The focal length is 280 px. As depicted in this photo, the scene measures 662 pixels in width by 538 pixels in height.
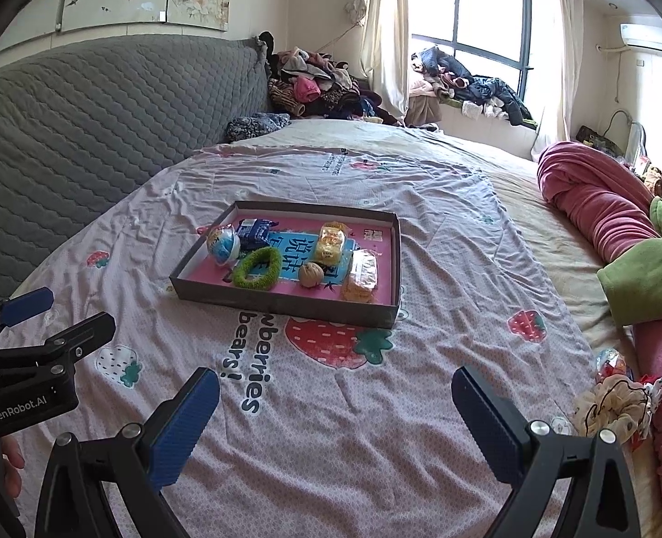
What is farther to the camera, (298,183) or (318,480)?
(298,183)

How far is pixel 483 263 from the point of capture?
41.8 cm

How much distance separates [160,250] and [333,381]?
38.2 centimetres

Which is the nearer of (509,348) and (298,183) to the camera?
(509,348)

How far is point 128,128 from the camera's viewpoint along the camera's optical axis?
642mm

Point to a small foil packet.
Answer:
[610, 364]

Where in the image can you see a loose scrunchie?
[615, 410]

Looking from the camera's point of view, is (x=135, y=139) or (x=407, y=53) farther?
(x=407, y=53)

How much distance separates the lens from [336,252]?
387mm

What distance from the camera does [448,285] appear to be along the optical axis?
1.225 ft

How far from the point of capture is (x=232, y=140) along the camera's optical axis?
1168mm

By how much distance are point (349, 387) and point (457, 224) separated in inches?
15.76

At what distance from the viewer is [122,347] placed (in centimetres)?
26.7

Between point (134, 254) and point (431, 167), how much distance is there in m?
0.815

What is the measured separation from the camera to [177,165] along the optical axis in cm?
76.0

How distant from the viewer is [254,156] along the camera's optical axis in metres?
0.828

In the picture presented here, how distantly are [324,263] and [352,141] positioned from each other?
0.845 metres

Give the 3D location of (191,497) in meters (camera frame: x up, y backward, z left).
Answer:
(-0.180, -0.148, 0.114)

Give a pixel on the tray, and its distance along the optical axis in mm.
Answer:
(294, 304), 325 mm

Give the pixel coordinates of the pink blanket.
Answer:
(615,206)

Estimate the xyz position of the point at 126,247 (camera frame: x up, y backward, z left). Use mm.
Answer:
(49, -442, 399)
